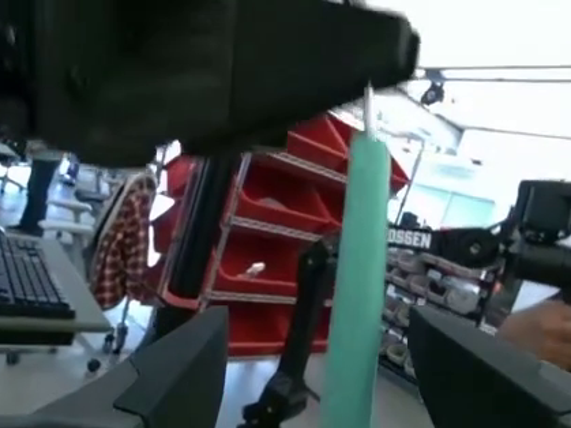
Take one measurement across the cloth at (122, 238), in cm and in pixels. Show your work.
Real span ~ 70.0 cm
Opposite edges: (119, 301), (125, 182)
Span in pixels = sqrt((125 - 119)**2 + (301 - 182)**2) = 119 px
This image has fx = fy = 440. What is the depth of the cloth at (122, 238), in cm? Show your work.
Distance from the camera = focal length * real span / span in pixels = 440 * 70.0 / 119 = 258.8 cm
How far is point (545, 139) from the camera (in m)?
4.030
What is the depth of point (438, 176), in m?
4.589
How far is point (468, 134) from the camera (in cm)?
445.1
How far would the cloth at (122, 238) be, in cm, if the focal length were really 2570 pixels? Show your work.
Distance from the camera = focal length * real span / span in pixels = 2570 * 70.0 / 119 = 1511.8 cm
